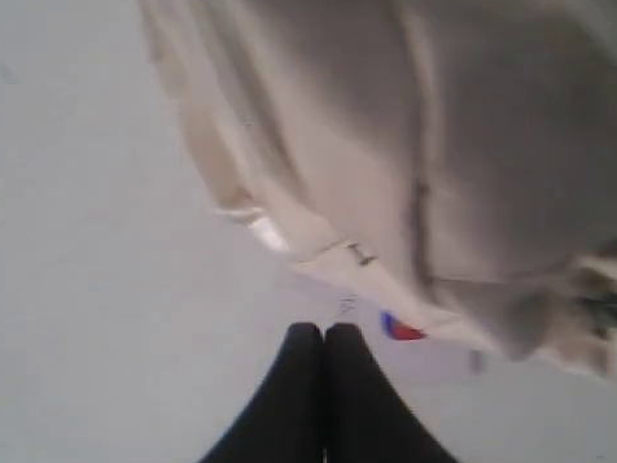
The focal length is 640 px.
Prompt: the depth at the point at column 430, row 48?
A. 8 cm
B. 14 cm
C. 23 cm
Response: B.

Prompt: Of the two, the point at column 244, row 243 and the point at column 395, row 247, which one is farther back?
A. the point at column 244, row 243
B. the point at column 395, row 247
Response: A.

Prompt: Can you see whether the point at column 182, row 271 or the point at column 520, row 16 is farther from the camera?
A. the point at column 520, row 16
B. the point at column 182, row 271
Response: B.

Prompt: i need the depth for the point at column 478, row 73
A. 4 cm
B. 7 cm
C. 14 cm
Response: C.

